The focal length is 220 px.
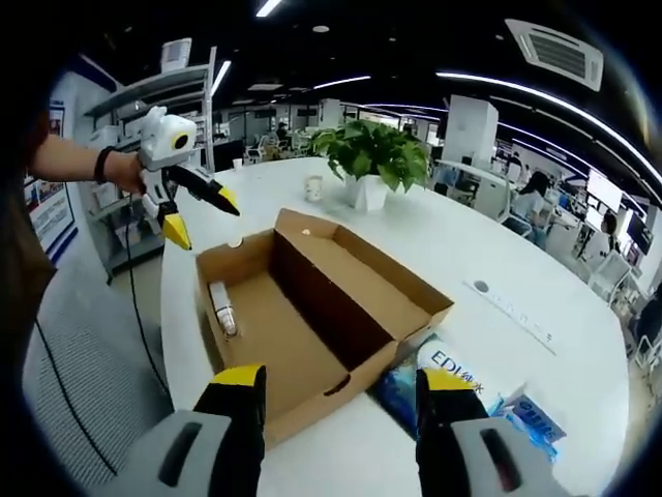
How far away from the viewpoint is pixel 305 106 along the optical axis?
5.310 meters

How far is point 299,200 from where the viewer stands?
0.753 m

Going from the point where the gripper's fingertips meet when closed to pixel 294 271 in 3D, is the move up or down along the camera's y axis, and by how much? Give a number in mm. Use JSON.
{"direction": "up", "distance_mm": 47}

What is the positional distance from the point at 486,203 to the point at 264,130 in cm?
603.0

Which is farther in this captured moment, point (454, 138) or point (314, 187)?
point (454, 138)

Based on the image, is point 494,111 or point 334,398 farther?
point 494,111

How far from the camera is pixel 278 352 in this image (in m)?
0.271

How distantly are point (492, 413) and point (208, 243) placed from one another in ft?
2.121

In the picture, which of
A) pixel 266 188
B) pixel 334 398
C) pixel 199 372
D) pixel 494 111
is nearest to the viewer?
pixel 334 398

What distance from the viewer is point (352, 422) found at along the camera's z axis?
0.667ft

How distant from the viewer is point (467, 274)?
0.450 m

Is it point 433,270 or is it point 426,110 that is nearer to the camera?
point 433,270

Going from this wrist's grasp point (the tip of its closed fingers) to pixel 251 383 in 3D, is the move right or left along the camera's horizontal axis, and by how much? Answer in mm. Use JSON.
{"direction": "left", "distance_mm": 53}

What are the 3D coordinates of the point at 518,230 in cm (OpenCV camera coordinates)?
(180.7, -36.9, 165.1)

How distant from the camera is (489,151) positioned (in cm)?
381.5

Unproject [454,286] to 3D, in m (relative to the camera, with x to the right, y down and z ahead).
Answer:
(0.240, 0.041, 0.415)

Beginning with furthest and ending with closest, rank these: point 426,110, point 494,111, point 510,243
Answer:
1. point 426,110
2. point 494,111
3. point 510,243

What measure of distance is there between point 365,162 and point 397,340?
0.476 meters

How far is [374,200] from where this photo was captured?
694mm

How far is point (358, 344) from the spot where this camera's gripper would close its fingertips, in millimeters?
129

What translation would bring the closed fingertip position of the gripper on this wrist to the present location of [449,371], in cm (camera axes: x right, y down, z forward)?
(10.5, 5.7, 6.6)

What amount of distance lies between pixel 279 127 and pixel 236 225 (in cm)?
647.1

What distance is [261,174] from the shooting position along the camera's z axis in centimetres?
111.2

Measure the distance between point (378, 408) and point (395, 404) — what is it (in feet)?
0.086

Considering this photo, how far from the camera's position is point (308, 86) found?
4612 mm

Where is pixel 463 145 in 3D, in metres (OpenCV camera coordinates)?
(2.878, -2.837, 3.931)

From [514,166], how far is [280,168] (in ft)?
16.771
